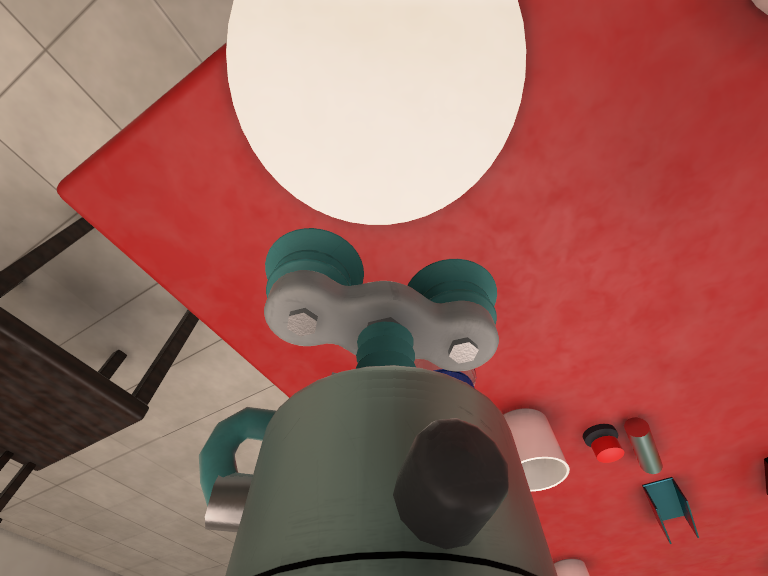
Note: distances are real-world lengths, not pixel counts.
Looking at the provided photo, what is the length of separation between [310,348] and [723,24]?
0.561m

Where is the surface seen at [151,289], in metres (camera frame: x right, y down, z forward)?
(-0.853, 0.005, 1.420)

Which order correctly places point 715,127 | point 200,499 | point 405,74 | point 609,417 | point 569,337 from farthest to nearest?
point 200,499 > point 609,417 > point 569,337 > point 715,127 > point 405,74

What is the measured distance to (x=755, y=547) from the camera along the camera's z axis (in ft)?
3.132

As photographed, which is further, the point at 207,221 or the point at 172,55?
the point at 172,55

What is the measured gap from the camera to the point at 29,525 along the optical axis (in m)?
2.442

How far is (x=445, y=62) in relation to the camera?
1.117 feet

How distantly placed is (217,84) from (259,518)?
407 mm

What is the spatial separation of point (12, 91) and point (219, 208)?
111.2cm

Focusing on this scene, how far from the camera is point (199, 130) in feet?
1.273

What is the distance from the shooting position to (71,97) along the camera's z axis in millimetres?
1055

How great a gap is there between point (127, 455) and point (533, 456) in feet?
7.275

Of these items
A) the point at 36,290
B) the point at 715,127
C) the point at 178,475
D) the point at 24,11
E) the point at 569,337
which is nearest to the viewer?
the point at 715,127

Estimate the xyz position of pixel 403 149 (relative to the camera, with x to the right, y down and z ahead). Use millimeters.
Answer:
(19, -137, 383)

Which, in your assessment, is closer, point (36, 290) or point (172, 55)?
point (172, 55)

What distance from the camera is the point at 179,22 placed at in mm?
961

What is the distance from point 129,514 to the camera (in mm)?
2373

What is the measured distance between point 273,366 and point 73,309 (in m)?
1.348

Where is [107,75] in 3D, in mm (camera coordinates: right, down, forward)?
(-733, -563, 1026)

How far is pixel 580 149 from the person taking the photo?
402 mm

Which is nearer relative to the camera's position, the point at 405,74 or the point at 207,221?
the point at 405,74

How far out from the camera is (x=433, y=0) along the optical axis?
31.5 cm

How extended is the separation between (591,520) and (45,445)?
148.8 centimetres
